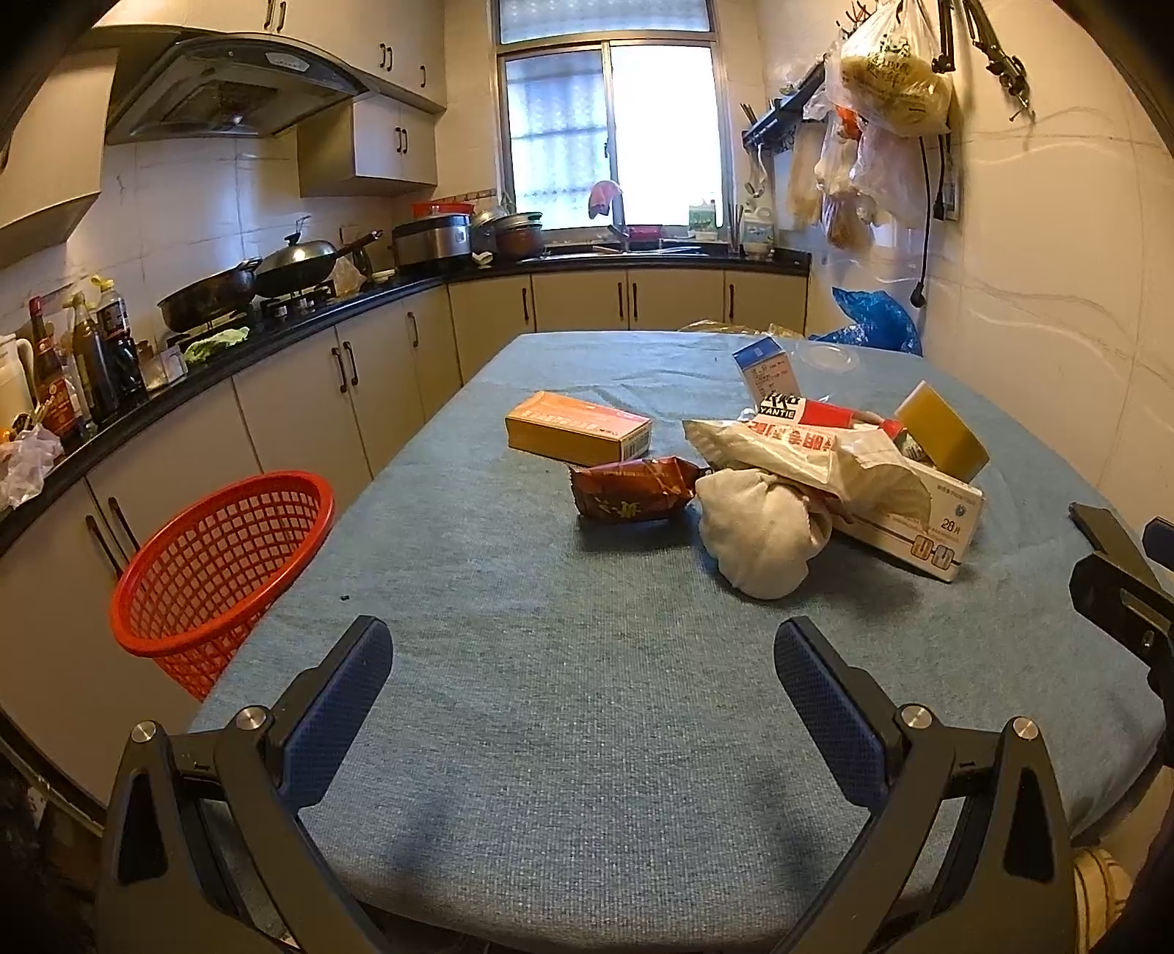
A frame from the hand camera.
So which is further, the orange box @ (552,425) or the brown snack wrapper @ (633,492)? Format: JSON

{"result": "orange box"}

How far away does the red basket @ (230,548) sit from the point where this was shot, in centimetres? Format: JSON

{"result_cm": 30.6}

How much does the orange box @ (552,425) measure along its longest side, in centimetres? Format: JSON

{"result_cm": 10.7}

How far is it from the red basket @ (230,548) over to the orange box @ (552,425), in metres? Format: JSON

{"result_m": 0.307}

